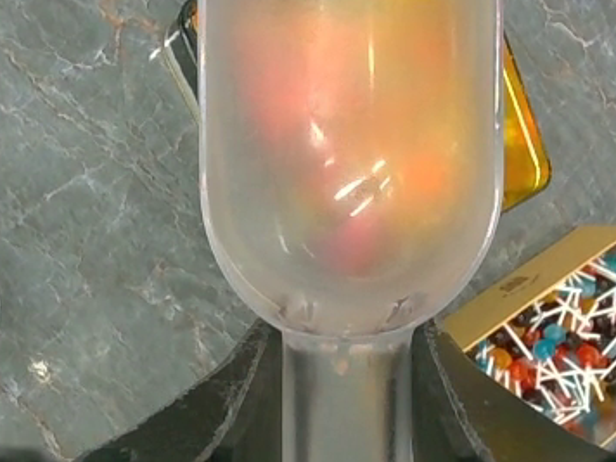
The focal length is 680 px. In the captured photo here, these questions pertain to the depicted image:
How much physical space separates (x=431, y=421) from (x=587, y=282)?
0.402 m

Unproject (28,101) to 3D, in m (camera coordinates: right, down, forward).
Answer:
(-0.134, -0.062, 0.334)

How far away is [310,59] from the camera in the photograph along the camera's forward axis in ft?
0.404

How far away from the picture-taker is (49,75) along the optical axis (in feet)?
1.107

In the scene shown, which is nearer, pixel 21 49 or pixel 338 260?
pixel 338 260

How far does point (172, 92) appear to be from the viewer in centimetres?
36.1

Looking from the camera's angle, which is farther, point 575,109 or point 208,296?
point 575,109

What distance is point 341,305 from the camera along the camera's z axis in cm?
12.8

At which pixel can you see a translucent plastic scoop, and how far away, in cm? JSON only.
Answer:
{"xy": [345, 75], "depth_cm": 12.3}

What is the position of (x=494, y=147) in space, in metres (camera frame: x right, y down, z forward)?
(0.037, -0.016, 0.131)

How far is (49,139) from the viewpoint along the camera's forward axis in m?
0.338

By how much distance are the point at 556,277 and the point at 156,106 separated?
0.840 ft

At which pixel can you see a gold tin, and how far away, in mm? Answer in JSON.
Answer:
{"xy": [528, 147], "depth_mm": 402}

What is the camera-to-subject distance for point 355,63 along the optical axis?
123 millimetres

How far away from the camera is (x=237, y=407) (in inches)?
3.61

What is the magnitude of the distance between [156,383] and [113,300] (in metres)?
0.050

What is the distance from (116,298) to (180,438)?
283mm

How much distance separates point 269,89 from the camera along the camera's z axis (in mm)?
125

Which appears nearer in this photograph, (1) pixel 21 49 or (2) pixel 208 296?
(1) pixel 21 49
